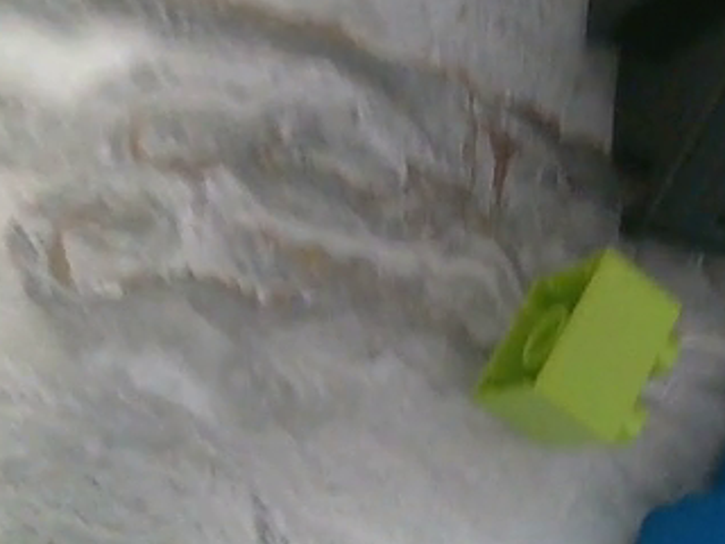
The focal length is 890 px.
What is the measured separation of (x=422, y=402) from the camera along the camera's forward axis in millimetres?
181

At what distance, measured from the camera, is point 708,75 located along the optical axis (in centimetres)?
15.6

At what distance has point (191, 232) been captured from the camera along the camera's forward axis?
0.577ft

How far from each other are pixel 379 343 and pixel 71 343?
0.188ft

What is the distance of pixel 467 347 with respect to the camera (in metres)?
0.186

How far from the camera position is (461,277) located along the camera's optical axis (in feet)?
0.620

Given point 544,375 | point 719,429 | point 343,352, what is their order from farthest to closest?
1. point 719,429
2. point 343,352
3. point 544,375

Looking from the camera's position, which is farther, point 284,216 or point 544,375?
point 284,216

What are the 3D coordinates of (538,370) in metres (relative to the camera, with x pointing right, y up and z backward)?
(0.032, -0.018, -0.160)

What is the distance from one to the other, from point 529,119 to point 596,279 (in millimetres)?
53

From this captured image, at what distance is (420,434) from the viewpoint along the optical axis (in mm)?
180

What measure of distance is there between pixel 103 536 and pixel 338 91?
0.320 feet

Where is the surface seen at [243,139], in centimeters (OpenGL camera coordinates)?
(-2.3, 2.6, -18.2)

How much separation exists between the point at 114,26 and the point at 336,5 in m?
0.044

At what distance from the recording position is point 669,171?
0.161 m

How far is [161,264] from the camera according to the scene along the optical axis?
17.3cm

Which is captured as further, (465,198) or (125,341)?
(465,198)

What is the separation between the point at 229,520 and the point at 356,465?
1.03 inches

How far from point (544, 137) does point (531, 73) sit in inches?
0.58

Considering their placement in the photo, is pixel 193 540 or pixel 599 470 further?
pixel 599 470

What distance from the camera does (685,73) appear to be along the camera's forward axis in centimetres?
16.6

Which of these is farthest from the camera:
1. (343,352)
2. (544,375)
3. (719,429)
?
(719,429)

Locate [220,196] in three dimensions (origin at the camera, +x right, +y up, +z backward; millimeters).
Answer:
(-27, 14, -179)
